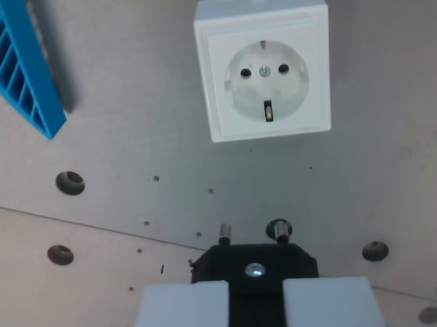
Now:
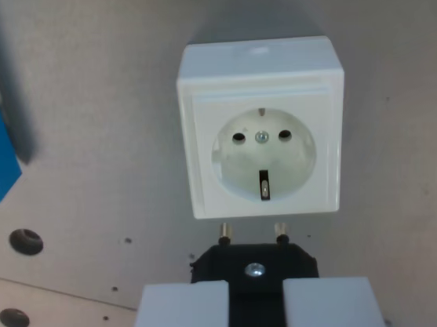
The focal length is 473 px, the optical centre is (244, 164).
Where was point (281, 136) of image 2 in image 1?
[280, 70]
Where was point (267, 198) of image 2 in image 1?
[271, 119]
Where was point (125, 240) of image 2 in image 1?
[154, 178]
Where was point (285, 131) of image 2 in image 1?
[284, 65]
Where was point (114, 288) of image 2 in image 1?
[146, 223]
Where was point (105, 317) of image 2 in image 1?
[139, 250]
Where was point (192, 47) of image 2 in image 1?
[204, 1]
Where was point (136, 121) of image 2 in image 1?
[159, 70]
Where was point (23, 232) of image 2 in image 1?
[67, 174]
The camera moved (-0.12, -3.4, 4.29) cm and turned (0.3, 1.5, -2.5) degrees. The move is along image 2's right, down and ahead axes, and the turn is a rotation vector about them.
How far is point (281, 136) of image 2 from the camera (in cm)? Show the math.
Same point in image 1: (280, 70)
Lens distortion: small
Without the rotation = (280, 70) rotated by (-0.3, -1.5, 2.5) degrees = (272, 74)
Disparity in y = 74 - 136 = -62 px
Pixels from centre = 74 - 164 = -90 px
Depth = (focal length * move down - pixels from centre * move ahead) / disparity = (473 * (-3.4) - (-90) * 4.29) / (-62) = (-1608.2 - (-386.1)) / (-62) = -1222.1 / (-62) = 19.7 cm
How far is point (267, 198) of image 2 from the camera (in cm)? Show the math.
Same point in image 1: (271, 119)
Lens distortion: small
Without the rotation = (271, 119) rotated by (-0.3, -1.5, 2.5) degrees = (260, 122)
Disparity in y = 122 - 198 = -76 px
Pixels from centre = 122 - 164 = -42 px
Depth = (focal length * move down - pixels from centre * move ahead) / disparity = (473 * (-3.4) - (-42) * 4.29) / (-76) = (-1608.2 - (-180.18)) / (-76) = -1428.02 / (-76) = 18.8 cm
